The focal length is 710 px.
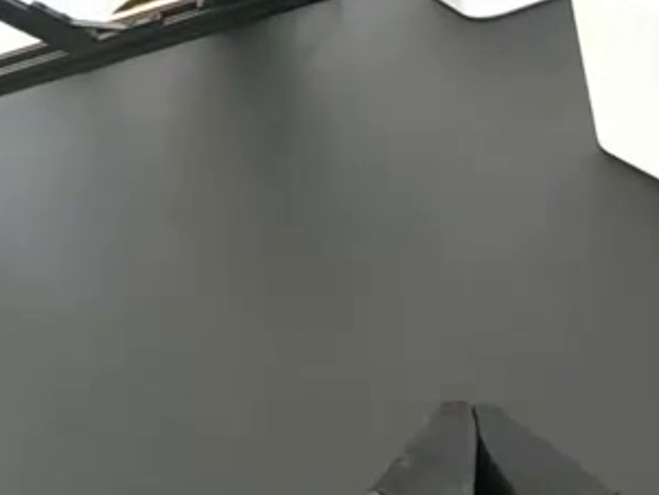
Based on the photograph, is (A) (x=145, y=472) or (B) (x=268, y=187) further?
(B) (x=268, y=187)

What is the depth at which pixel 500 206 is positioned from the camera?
0.33m

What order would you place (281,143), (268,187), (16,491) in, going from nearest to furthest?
(16,491) → (268,187) → (281,143)

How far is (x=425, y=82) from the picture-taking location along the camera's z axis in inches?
18.54

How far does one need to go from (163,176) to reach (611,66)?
0.27 m

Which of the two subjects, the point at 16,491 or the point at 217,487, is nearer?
the point at 217,487

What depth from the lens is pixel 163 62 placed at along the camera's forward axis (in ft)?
2.10

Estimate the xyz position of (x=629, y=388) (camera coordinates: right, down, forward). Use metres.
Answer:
(0.101, 0.047, 0.226)

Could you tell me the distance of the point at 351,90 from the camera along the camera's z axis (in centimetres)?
48.8

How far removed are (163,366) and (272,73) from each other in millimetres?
311

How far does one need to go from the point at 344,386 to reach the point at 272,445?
0.04 metres

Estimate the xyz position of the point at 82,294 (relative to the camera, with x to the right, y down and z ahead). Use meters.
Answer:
(-0.123, 0.024, 0.370)

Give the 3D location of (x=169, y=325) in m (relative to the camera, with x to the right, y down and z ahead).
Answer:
(-0.071, 0.036, 0.328)

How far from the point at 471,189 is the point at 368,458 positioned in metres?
0.16

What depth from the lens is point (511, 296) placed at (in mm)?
279

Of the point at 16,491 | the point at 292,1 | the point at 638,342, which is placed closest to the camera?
the point at 638,342

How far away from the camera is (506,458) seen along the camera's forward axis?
0.08m

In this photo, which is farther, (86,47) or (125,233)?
(86,47)

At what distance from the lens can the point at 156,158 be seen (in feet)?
1.58

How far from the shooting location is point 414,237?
0.33 meters

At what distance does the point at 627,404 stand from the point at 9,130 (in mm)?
532

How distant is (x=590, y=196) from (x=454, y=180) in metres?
0.07

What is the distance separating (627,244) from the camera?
0.28m
